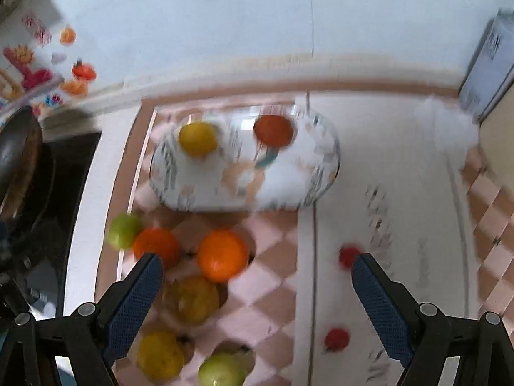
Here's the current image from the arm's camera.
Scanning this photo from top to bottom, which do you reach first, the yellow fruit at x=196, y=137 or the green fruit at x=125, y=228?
the yellow fruit
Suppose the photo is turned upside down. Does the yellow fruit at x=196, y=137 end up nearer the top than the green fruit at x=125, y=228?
no
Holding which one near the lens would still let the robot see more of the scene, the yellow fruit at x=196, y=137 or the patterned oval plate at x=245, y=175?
the yellow fruit
